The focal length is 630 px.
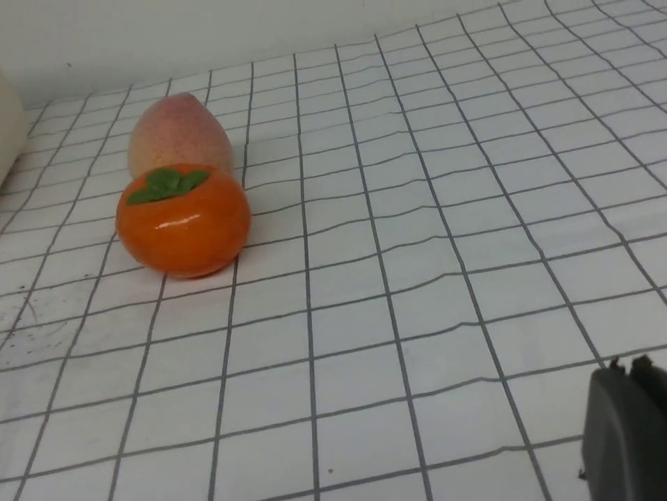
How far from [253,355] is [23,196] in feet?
1.089

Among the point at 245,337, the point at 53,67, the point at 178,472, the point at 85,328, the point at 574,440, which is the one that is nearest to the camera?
the point at 574,440

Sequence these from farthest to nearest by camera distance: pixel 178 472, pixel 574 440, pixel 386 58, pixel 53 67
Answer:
pixel 53 67
pixel 386 58
pixel 178 472
pixel 574 440

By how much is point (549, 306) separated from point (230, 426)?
0.577 feet

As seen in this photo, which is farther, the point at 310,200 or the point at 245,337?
the point at 310,200

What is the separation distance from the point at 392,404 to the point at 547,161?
0.235 metres

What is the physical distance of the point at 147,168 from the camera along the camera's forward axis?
0.458 m

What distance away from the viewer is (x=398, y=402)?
0.301 m

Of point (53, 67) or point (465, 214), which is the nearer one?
point (465, 214)

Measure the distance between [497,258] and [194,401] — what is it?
0.189 m

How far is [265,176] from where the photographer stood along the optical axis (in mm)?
513

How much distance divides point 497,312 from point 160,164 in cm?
25.9

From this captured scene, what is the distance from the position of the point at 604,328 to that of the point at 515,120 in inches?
9.43

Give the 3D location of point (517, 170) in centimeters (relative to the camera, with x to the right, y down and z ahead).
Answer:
(13.1, -5.8, 44.4)

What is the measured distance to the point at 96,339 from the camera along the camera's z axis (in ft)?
1.276

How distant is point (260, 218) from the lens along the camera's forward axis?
0.463 m

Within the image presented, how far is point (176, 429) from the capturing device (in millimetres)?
319

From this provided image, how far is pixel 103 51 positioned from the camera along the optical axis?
73.9 cm

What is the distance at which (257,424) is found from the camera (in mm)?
310

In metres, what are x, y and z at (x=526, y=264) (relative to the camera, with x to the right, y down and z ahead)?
(0.112, 0.008, 0.361)

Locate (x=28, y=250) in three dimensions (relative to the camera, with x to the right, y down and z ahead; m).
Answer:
(-0.227, 0.000, 0.492)

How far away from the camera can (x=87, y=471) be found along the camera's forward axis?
31.0 centimetres

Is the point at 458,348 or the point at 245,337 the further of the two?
the point at 245,337
